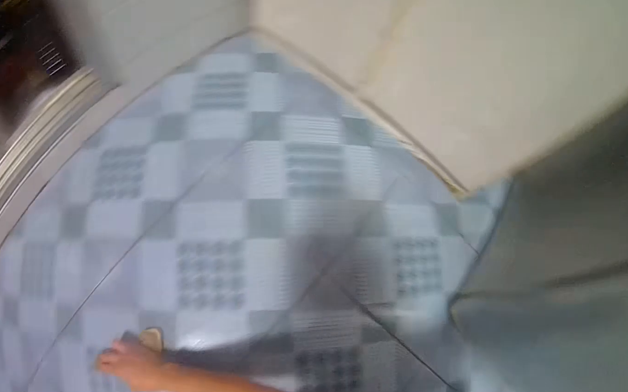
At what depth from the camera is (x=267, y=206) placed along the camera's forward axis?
559 mm

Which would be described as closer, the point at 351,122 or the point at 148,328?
the point at 148,328

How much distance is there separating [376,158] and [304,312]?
375mm

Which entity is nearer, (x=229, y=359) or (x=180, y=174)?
(x=229, y=359)

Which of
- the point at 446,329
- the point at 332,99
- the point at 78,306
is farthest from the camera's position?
the point at 332,99

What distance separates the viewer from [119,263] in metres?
0.455

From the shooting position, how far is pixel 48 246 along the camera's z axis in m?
0.408

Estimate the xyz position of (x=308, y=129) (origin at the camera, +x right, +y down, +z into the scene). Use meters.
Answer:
(-0.011, -0.153, 0.643)

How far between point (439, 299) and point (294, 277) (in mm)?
344

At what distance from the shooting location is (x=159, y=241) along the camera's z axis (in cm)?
49.4

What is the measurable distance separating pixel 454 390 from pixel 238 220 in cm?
63.3

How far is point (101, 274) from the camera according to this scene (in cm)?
43.3

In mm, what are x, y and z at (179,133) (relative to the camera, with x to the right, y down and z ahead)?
(-299, -148, 583)

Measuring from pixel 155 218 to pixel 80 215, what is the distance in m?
0.184

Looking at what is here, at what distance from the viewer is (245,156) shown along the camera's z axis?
1.942 ft

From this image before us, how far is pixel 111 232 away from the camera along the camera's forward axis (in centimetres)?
46.8

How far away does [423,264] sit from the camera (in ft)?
1.962

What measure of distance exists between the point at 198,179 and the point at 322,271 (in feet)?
1.025

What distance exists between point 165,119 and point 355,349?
0.654m

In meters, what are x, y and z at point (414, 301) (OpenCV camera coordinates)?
(0.222, 0.224, 0.562)

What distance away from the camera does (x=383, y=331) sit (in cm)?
52.1

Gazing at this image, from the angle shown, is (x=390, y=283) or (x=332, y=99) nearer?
(x=390, y=283)

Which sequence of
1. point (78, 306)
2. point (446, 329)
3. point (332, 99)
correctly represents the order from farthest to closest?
1. point (332, 99)
2. point (446, 329)
3. point (78, 306)
